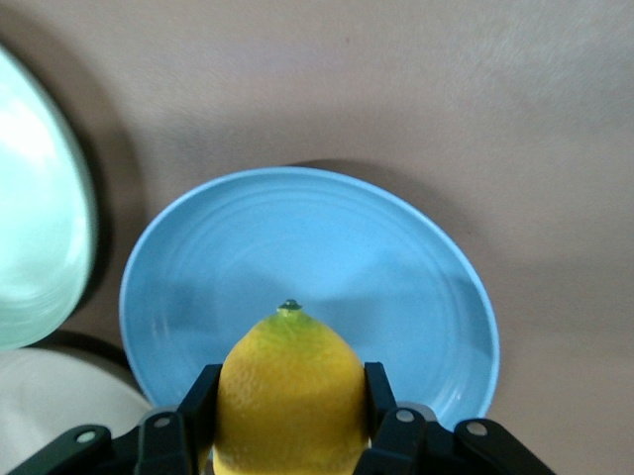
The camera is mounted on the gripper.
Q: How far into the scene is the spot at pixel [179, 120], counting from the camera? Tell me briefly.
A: Measured from the camera, the spot at pixel [179, 120] is 19.0cm away.
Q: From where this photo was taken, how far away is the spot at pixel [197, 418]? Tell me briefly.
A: From where the picture was taken, the spot at pixel [197, 418] is about 12.2cm away.
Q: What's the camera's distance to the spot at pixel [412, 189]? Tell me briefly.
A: The distance from the camera to the spot at pixel [412, 189] is 18.2cm.
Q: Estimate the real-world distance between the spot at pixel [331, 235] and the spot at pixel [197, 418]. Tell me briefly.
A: Going straight from the spot at pixel [331, 235] to the spot at pixel [197, 418] covers 9.5cm.
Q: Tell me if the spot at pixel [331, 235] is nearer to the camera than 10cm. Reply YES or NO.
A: NO.
